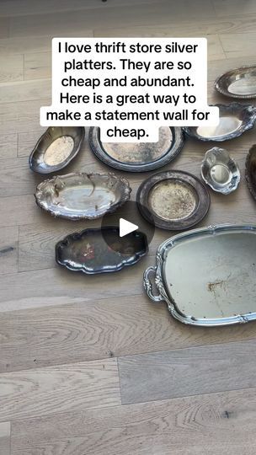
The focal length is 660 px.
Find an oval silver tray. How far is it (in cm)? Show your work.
Location: (82, 195)
Edges: (35, 198), (130, 190)
Size in the image = sqrt((130 - 35)**2 + (198 - 190)**2) = 95 px
Actual size ~ 31.9 cm
Depth = focal length * actual size / size in the image = 660 * 31.9 / 95 = 221.6 cm
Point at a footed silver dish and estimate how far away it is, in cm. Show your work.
Location: (220, 171)
Edges: (210, 148), (230, 192)
Size in the image = sqrt((230 - 210)**2 + (192 - 148)**2) = 48 px
Actual size ~ 16.2 cm
Depth = focal length * actual size / size in the image = 660 * 16.2 / 48 = 222.8 cm
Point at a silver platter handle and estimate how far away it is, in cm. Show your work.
Location: (150, 286)
Edges: (146, 269), (154, 301)
Size in the image = sqrt((154 - 146)**2 + (301 - 269)**2) = 33 px
Actual size ~ 10.1 cm
Depth = focal length * actual size / size in the image = 660 * 10.1 / 33 = 202.0 cm
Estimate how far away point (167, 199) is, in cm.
220.4
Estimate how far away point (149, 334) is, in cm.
200.9
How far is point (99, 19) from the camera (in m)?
2.776
